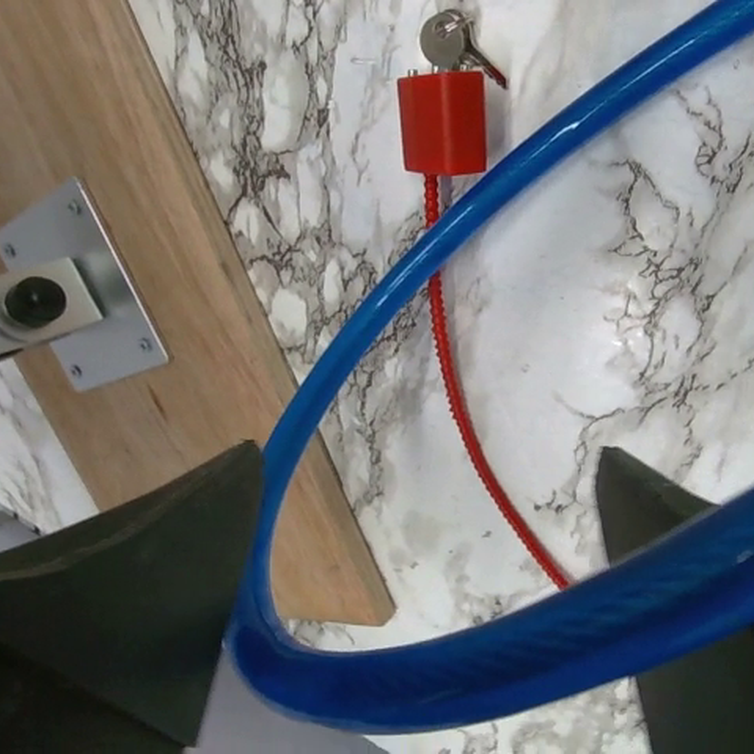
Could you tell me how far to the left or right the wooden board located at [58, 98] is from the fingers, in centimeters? 17.9 cm to the left.
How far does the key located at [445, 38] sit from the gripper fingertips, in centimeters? 14.7 cm.
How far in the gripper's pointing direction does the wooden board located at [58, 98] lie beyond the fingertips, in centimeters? 20.4 cm.
